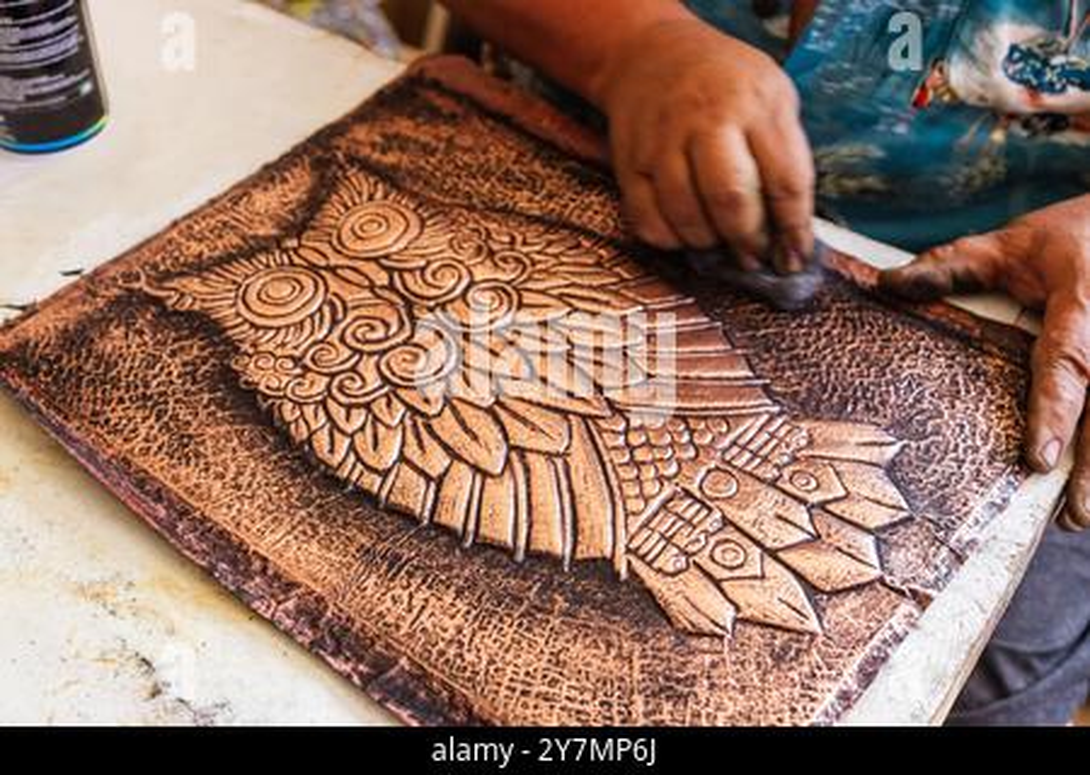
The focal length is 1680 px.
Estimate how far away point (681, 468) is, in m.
0.787
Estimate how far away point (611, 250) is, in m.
0.890
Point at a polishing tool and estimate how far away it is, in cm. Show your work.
Location: (764, 279)
Endpoints: (689, 262), (822, 286)
Span in the image = √((822 - 689)² + (286 - 262)²) = 135 px
Real span ≈ 7.0 cm
Distance = focal length × real span / span in the image = 1680 × 7.0 / 135 = 87.1 cm
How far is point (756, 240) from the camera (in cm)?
86.8
